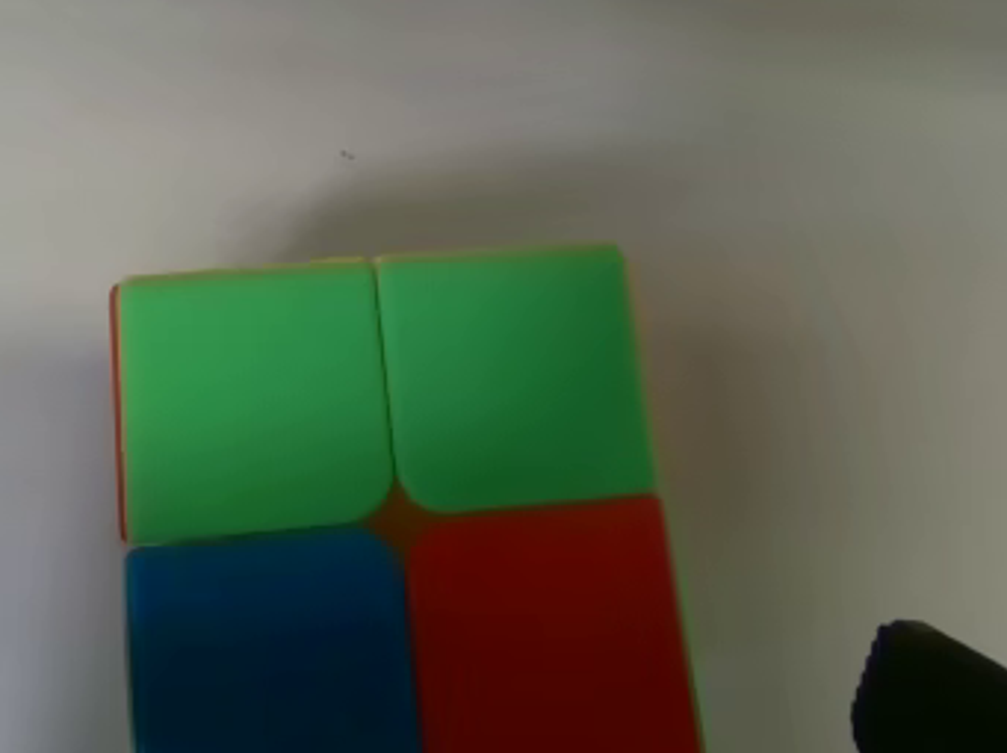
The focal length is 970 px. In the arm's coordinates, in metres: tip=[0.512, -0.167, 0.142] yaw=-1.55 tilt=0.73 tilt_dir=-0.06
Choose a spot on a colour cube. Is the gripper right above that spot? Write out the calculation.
Colour cube: at (403, 527)
Spot straight below the gripper: (402, 628)
Error right in the picture ~ 0.000 m
Error up in the picture ~ 0.010 m
Picture right, in the arm's axes = (cos(yaw), sin(yaw)) = (cos(-1.55), sin(-1.55)) = (0.021, -1.000)
Picture up, in the arm's axes = (-sin(yaw), cos(yaw)) = (1.000, 0.021)
Move = error right * picture right + error up * picture up = 0.000 * (0.021, -1.000) + 0.010 * (1.000, 0.021) = (0.010, 0.000) m
New position = tip + move = (0.512, -0.167) + (0.010, 0.000) = (0.522, -0.167) m
Distance to move = sqrt(0.010**2 + 0.000**2) = 0.010 m
Lined up (within 0.02 m)? 0.010 < 0.02, so yes
